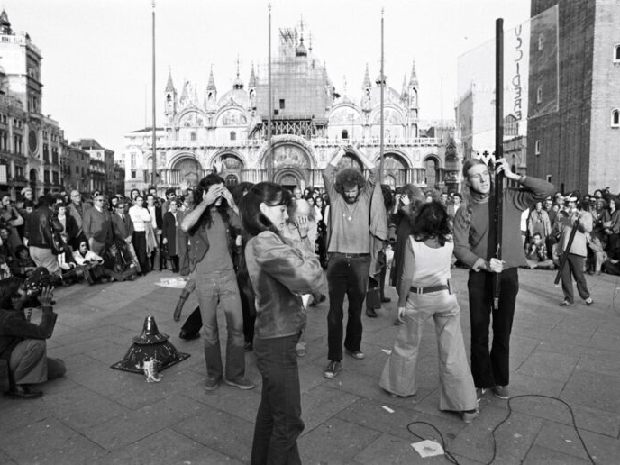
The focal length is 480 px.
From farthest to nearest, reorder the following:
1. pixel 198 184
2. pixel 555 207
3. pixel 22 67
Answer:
pixel 22 67 > pixel 555 207 > pixel 198 184

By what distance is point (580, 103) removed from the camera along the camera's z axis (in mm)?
26225

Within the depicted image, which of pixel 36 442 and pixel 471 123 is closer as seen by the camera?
pixel 36 442

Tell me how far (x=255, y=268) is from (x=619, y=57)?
28829 mm

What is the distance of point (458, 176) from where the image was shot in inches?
2386

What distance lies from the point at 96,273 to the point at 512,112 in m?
8.14

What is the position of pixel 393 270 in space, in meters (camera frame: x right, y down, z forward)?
(1.38, 0.63, 7.95)

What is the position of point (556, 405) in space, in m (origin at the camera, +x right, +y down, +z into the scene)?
(1.92, 1.35, 3.74)

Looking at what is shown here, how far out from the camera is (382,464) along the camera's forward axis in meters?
2.93

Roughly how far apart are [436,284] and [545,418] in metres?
1.25

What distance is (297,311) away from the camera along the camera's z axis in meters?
2.61

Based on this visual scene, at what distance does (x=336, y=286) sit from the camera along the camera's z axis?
15.0ft

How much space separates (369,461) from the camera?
9.72ft

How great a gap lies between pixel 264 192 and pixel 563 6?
31.3 meters

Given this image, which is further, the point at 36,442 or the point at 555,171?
the point at 555,171

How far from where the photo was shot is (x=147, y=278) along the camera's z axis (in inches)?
398

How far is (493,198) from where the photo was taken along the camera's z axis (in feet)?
12.3

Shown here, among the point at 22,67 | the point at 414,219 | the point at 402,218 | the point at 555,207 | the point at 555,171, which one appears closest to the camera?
the point at 414,219

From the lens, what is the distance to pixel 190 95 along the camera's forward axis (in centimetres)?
6946

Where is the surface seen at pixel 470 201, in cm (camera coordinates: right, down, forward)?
(132, -26, 393)

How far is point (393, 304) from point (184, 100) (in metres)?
66.8

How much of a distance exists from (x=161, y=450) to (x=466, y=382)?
85.2 inches

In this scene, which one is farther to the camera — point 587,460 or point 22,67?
point 22,67
